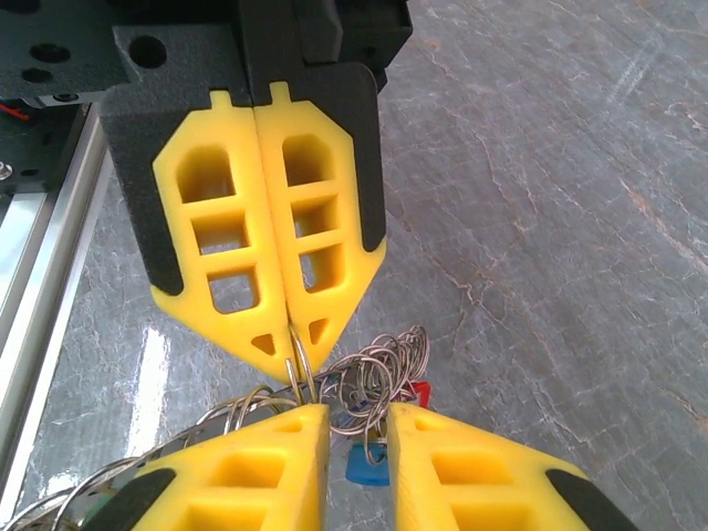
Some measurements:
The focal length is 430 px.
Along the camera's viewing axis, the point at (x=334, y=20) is 8.9 cm out.
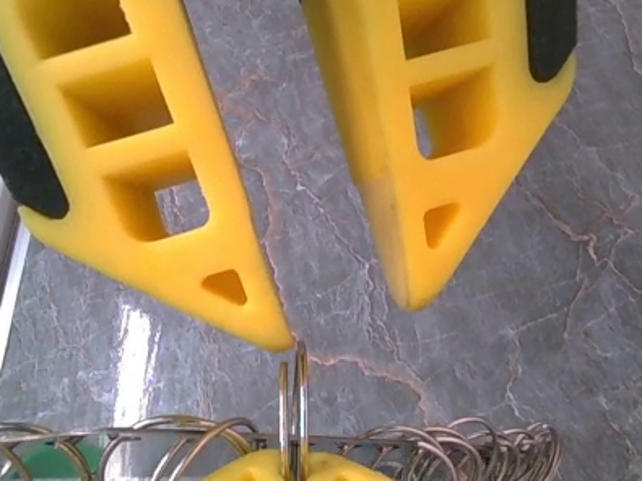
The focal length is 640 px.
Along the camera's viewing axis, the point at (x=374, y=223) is 9.9 cm out.
